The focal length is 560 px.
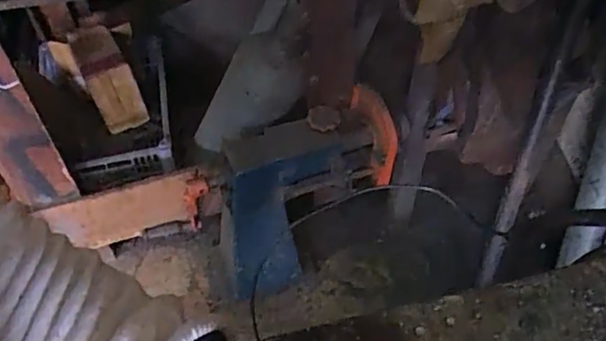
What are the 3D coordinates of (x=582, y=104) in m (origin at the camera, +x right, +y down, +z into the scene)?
(0.631, -0.149, 1.258)

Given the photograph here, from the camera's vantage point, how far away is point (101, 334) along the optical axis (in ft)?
0.785

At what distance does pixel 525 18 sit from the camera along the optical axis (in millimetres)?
878

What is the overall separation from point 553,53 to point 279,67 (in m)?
0.506

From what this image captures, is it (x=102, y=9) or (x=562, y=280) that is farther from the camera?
(x=102, y=9)

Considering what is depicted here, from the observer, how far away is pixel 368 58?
1369mm

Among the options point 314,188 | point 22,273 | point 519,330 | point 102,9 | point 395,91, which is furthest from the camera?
point 102,9

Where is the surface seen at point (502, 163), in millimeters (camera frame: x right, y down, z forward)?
(405, -14, 1133)

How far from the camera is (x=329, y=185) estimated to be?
119.2cm

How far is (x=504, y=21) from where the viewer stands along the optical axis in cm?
87.6

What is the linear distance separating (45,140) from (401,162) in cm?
74.8

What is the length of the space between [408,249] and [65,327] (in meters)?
1.259

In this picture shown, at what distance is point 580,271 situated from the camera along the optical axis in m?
0.419

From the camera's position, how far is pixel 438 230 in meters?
1.394

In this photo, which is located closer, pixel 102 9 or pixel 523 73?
pixel 523 73

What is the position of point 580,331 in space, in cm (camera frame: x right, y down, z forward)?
(19.5, 11.4, 39.0)

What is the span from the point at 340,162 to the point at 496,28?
431mm

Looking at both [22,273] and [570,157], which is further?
[570,157]

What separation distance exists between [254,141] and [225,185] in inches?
4.38

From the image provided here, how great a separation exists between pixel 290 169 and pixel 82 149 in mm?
651

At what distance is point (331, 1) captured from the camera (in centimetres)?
123.2

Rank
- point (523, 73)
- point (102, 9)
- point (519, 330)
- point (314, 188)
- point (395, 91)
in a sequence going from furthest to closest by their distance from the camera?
point (102, 9) → point (395, 91) → point (314, 188) → point (523, 73) → point (519, 330)

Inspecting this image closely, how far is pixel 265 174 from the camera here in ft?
3.808
